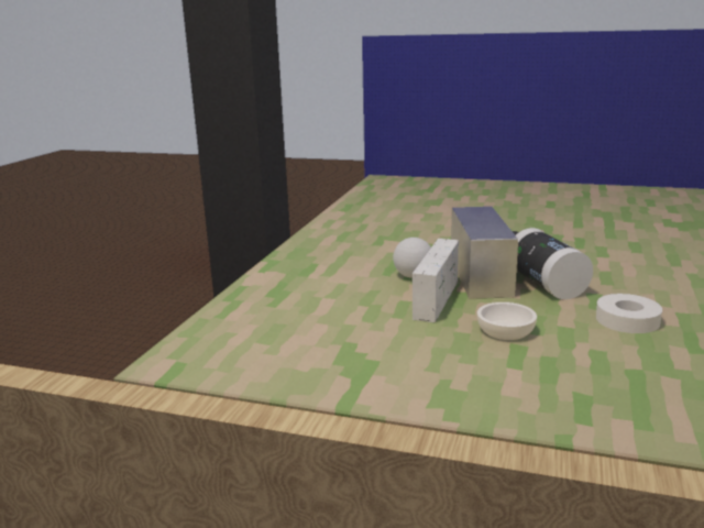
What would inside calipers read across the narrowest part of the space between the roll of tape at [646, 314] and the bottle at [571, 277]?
approximately 0.041 metres
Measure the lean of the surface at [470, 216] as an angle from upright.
approximately 90 degrees
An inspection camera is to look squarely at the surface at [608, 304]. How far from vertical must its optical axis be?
approximately 0 degrees
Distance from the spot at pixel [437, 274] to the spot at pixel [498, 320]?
approximately 0.094 metres
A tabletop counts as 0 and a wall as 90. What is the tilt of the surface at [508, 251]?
approximately 90 degrees
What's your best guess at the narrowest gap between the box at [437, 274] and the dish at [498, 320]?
approximately 0.050 metres
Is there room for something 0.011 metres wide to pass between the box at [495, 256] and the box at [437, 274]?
no
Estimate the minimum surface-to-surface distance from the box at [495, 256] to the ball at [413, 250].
approximately 0.035 metres
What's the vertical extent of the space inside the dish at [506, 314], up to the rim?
approximately 0.019 metres
